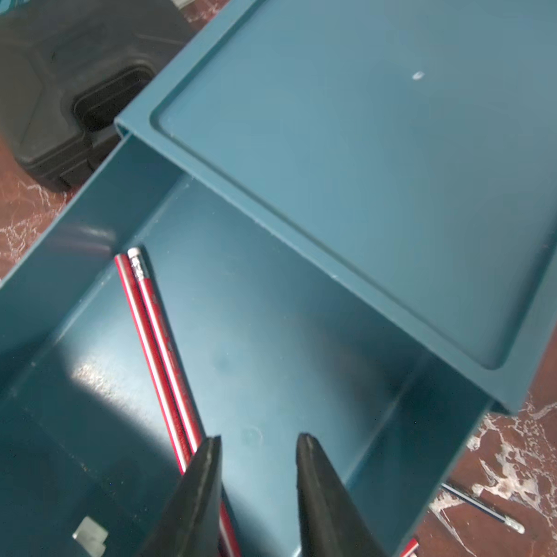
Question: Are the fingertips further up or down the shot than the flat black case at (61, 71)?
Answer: Down

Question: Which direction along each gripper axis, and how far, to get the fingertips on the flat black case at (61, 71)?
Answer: Left: 8.3 in; up: 4.7 in; forward: 12.6 in

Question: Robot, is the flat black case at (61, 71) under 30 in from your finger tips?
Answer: Yes

